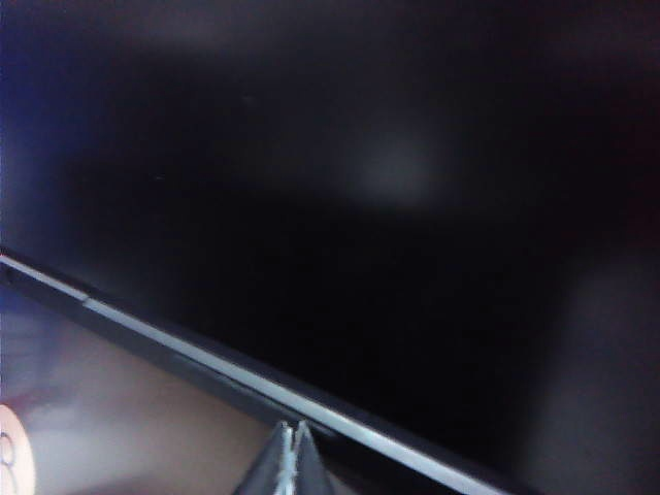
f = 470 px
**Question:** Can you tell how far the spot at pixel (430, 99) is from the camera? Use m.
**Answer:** Roughly 0.142 m

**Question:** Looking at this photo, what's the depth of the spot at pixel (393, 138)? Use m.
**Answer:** Roughly 0.149 m

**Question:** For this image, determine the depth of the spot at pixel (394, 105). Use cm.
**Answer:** Roughly 14.8 cm

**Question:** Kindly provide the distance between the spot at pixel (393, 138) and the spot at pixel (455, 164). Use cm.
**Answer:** Roughly 2.1 cm

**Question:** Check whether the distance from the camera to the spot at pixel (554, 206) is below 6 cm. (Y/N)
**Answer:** N

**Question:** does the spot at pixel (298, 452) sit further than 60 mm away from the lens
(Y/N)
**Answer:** Y

